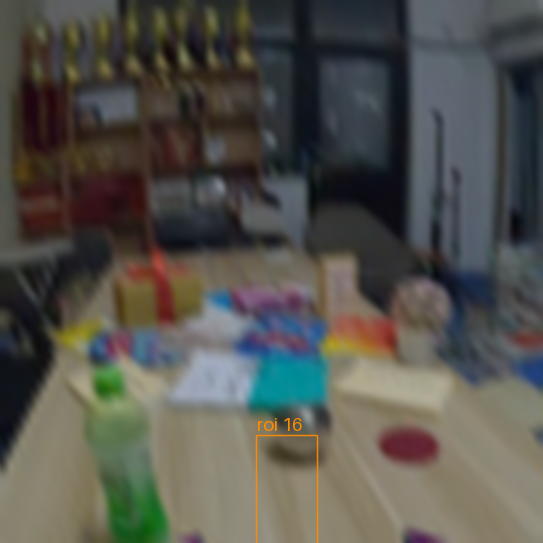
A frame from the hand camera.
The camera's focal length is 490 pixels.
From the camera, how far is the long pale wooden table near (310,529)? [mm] 484 mm
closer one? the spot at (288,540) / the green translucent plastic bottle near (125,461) the green translucent plastic bottle near (125,461)
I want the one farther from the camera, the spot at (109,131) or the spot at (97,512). the spot at (109,131)
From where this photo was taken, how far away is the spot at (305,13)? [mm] 3445 mm
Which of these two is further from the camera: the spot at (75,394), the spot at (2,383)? the spot at (2,383)
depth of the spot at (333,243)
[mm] 3087 mm
